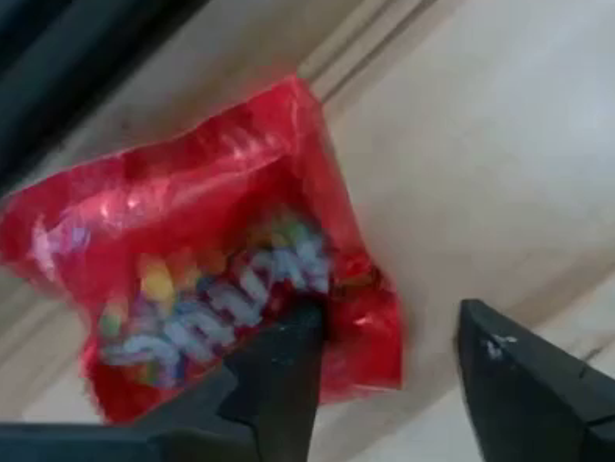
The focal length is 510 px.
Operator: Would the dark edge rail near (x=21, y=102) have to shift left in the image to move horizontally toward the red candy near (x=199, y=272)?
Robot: no
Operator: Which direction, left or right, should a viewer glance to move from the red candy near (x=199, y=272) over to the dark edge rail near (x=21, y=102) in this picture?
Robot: left
